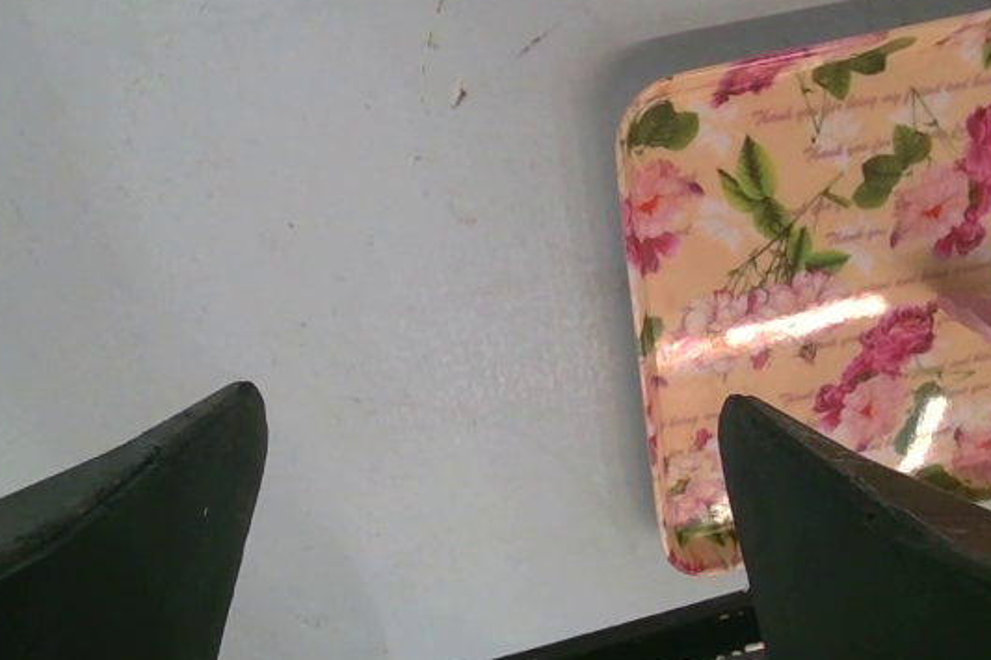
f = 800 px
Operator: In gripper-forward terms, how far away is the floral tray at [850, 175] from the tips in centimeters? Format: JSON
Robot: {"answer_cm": 15.4}
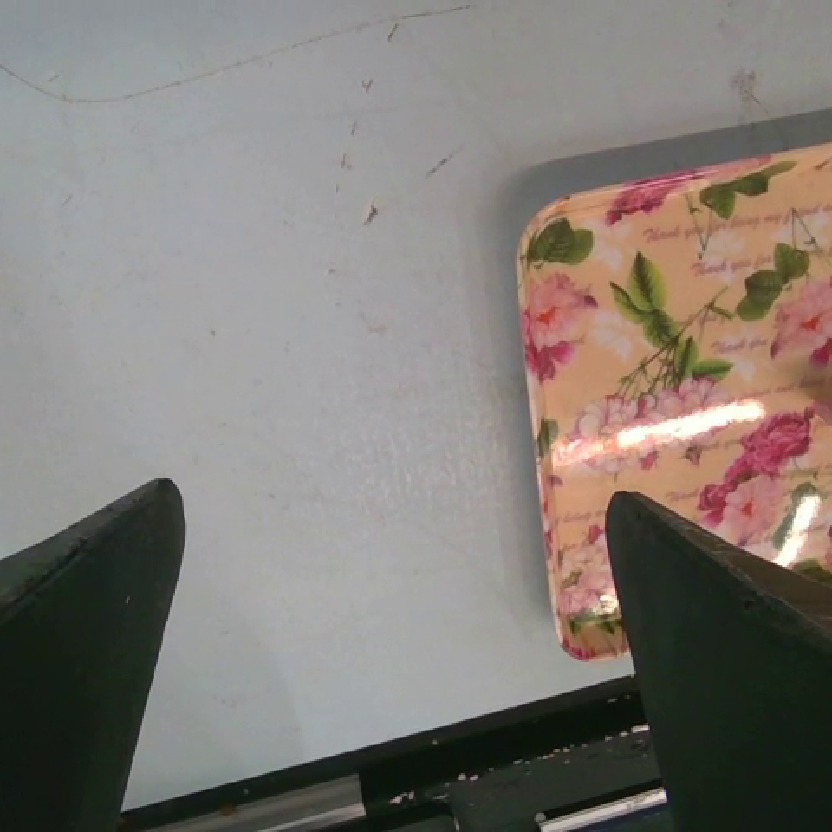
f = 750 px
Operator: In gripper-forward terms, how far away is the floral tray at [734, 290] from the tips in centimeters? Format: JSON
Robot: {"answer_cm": 15.4}
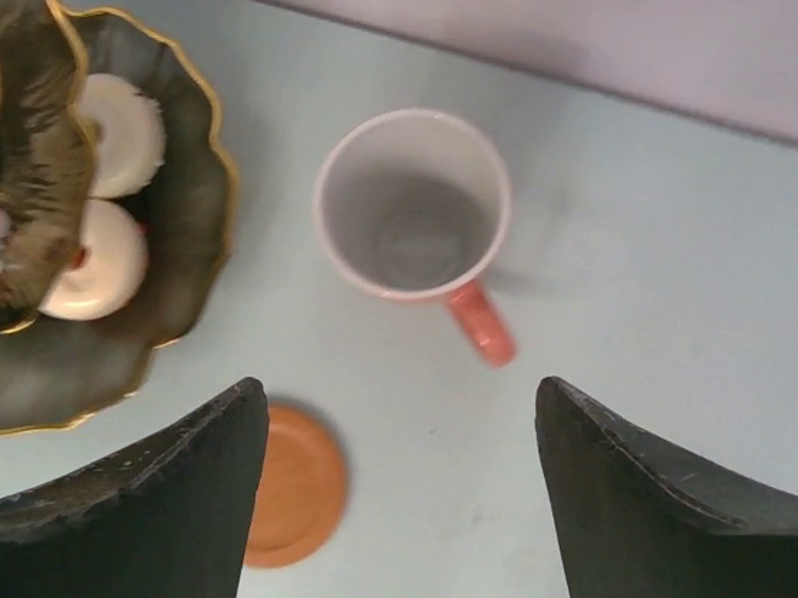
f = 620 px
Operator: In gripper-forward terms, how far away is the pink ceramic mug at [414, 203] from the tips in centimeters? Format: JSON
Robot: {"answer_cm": 18.9}
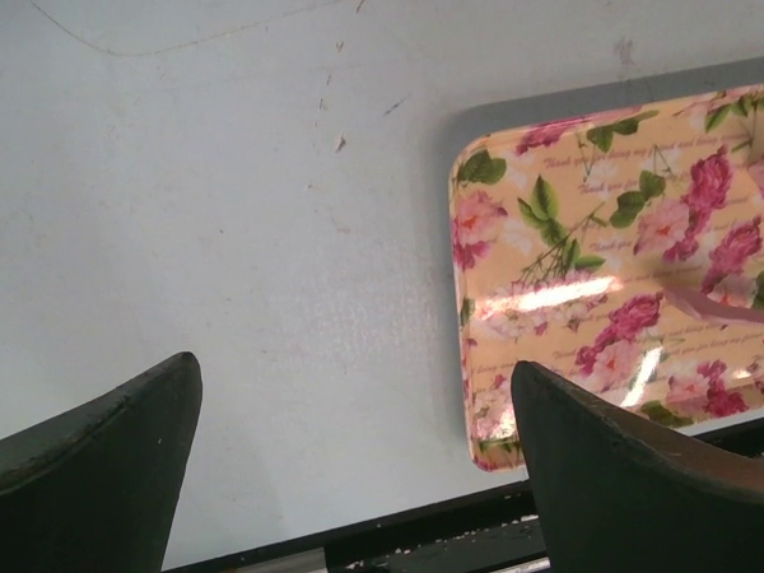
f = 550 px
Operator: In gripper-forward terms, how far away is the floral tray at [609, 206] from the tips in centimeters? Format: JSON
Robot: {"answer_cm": 15.4}
